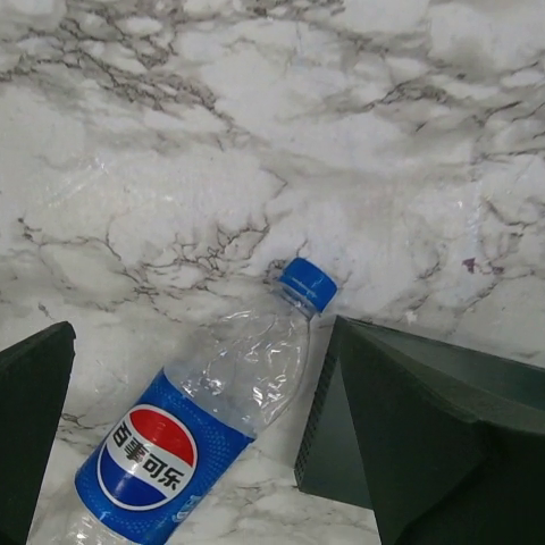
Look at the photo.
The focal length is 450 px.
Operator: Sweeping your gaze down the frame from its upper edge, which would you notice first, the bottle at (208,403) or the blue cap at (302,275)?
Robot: the blue cap
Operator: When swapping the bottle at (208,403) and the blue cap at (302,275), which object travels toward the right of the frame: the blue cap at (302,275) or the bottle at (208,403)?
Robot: the bottle
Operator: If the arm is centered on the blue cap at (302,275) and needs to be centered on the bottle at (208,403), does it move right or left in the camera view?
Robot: left
